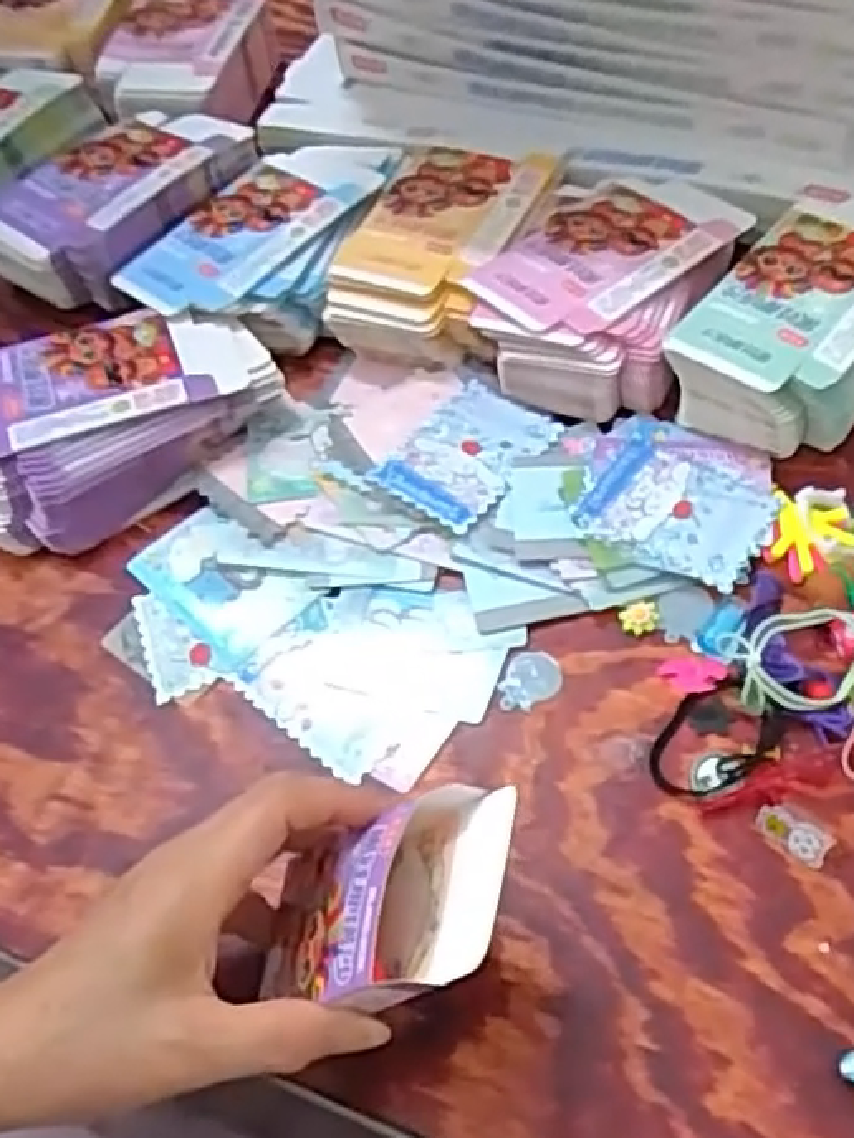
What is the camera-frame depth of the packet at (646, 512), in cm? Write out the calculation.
Opposite edges: (591, 472), (770, 534)
True size across the line of sight ≈ 9.3 cm
Apparent size = √((770 − 591)² + (534 − 472)²) = 189 px
Focal length ≈ 1060 px
Depth = focal length × true size / apparent size = 1060 × 9.3 / 189 = 52.2 cm
